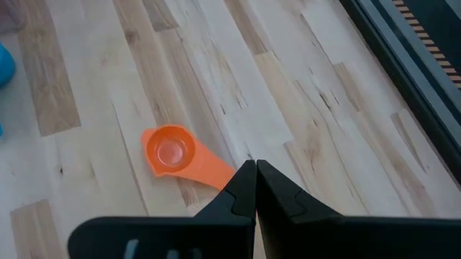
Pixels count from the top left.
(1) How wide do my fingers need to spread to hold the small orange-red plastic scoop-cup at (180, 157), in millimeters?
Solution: 52 mm.
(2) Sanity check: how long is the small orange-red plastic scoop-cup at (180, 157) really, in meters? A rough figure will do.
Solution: 0.10 m.
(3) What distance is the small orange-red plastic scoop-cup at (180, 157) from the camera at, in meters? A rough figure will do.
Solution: 0.30 m.
